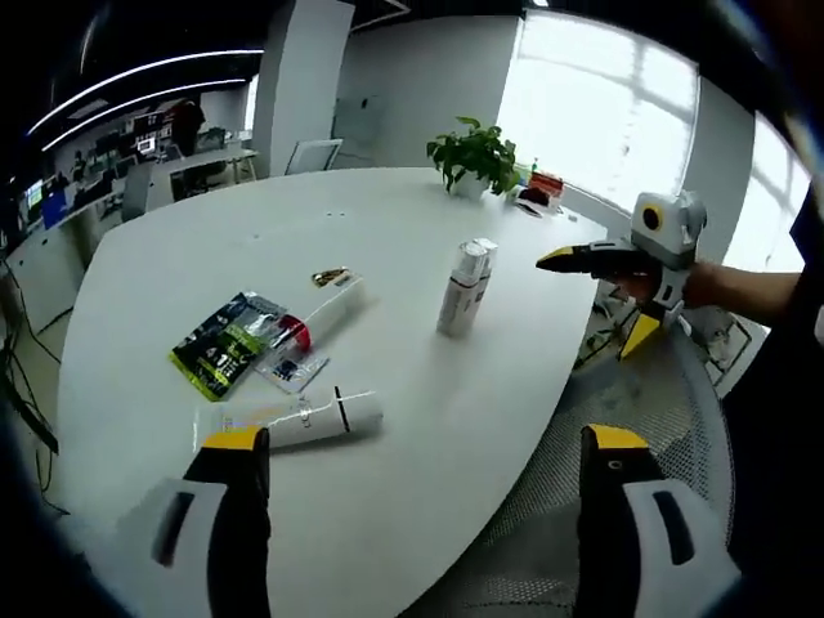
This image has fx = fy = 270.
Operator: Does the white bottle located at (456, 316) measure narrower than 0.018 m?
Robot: no
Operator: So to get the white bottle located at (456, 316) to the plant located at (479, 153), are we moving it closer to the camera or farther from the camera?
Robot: farther
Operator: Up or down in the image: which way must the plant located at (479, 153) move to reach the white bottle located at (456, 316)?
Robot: down
